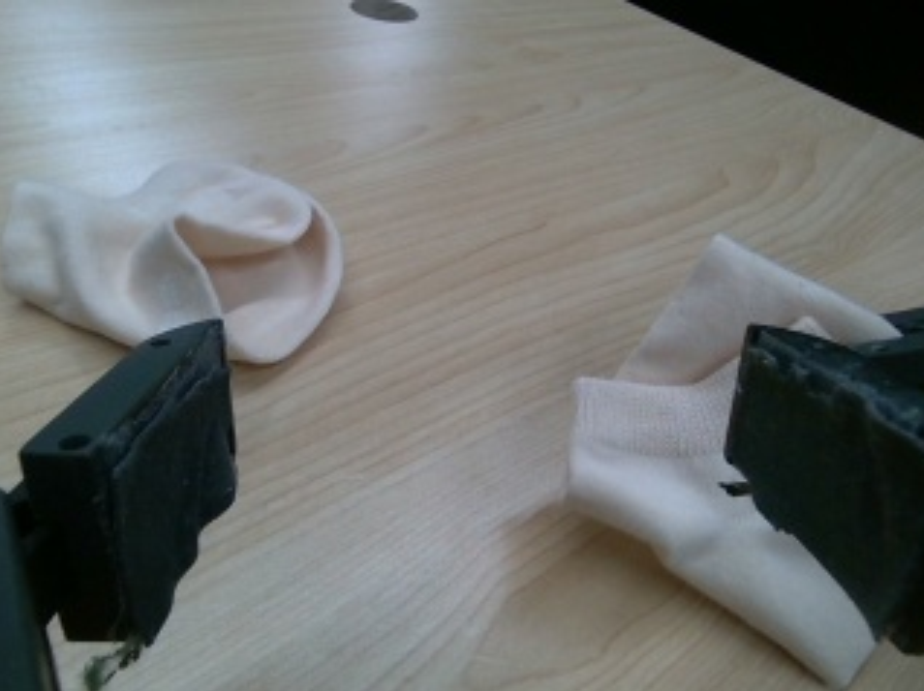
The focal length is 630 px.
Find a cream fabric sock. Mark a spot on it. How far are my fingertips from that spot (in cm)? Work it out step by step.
Where the fingertips would meet: at (472, 390), depth: about 11.4 cm
Cream fabric sock: at (216, 245), depth: about 19.2 cm
Forward = object depth - fingertip depth = 19.2 - 11.4 = 7.8 cm
Right of the fingertips: about -7.1 cm
Down from the fingertips: about -3.9 cm
Total distance = sqrt(forward^2 + right^2 + down^2) = sqrt(7.8^2 + (-7.1)^2 + (-3.9)^2) = 11.2 cm
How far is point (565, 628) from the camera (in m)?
0.15
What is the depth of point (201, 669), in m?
0.13
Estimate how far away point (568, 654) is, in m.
0.15
